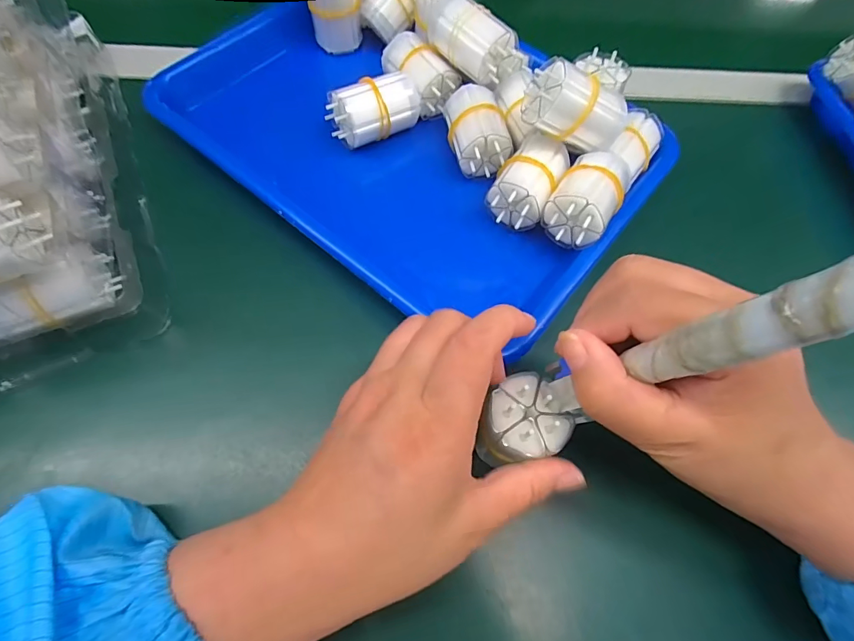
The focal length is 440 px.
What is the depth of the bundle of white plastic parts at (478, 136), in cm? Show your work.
Opposite edges: (458, 88), (495, 174)
Physical size ≈ 6.7 cm
Apparent size = √((495 − 458)² + (174 − 88)²) = 94 px
Distance from the camera = focal length × physical size ÷ apparent size = 440 × 6.7 ÷ 94 = 31.4 cm
